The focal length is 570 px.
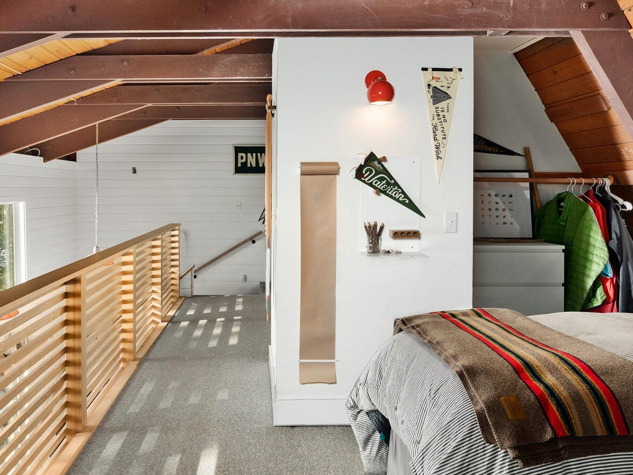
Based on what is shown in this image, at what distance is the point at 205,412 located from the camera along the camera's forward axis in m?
3.51

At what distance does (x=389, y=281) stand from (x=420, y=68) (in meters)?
1.26

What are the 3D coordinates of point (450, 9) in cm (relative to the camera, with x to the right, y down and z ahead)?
(69, -119, 298)

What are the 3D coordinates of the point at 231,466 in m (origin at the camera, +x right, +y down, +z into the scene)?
(-0.42, 1.10, 2.86)

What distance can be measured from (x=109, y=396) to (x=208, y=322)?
7.33 ft

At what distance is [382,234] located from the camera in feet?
11.3

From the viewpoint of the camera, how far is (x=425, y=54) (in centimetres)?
333

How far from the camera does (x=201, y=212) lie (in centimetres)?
771

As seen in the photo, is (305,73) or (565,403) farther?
(305,73)

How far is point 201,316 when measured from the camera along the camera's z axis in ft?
20.4

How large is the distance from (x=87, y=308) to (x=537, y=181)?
331 cm

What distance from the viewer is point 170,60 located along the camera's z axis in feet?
13.1

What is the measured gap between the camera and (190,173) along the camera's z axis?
7.63 m

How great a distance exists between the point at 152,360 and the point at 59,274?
1910 mm

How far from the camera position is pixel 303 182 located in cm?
332

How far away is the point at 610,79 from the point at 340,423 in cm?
237

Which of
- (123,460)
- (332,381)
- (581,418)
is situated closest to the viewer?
(581,418)

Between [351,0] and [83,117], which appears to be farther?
[83,117]

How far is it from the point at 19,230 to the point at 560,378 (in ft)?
18.5

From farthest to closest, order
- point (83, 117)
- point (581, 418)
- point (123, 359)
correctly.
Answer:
point (83, 117) → point (123, 359) → point (581, 418)

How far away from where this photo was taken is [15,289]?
7.53 feet

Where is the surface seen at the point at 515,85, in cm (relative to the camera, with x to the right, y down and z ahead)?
(150, -117, 448)

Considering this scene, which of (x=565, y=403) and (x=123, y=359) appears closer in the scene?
(x=565, y=403)
